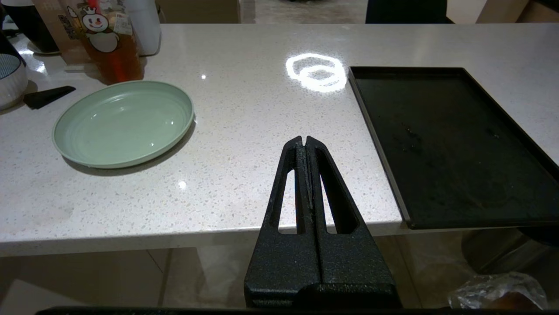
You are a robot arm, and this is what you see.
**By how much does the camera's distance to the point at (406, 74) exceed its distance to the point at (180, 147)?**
About 16 cm

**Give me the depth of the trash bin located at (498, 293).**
About 81 cm

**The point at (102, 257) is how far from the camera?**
About 64 cm

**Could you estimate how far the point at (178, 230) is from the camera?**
About 34 cm

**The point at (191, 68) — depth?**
About 59 cm

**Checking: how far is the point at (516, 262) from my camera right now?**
About 107 cm

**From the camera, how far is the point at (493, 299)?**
About 80 cm

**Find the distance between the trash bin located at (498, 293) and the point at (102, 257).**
About 105 cm

